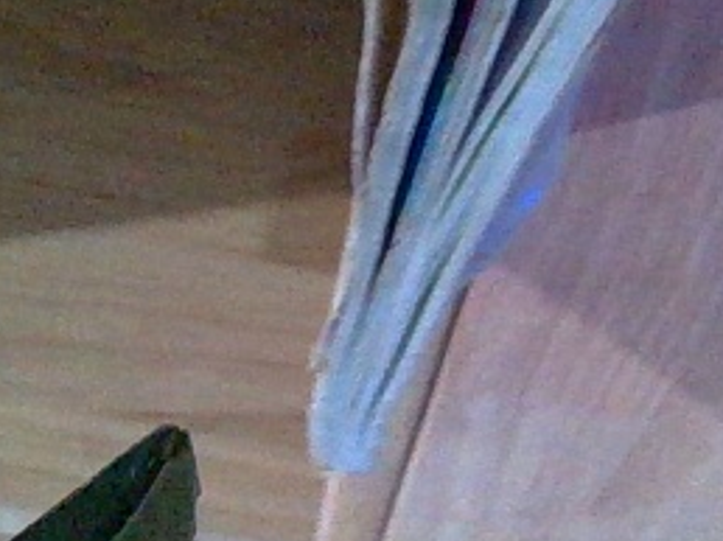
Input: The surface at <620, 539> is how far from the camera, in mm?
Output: Approximately 332 millimetres.
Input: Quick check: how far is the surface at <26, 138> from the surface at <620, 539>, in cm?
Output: Approximately 25.8 centimetres.
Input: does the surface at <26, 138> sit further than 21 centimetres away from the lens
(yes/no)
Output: Yes.
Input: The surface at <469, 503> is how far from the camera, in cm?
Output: Approximately 31.7 centimetres.
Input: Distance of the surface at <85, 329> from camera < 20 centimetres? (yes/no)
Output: No.
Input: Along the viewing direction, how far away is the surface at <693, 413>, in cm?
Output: Approximately 27.7 centimetres.
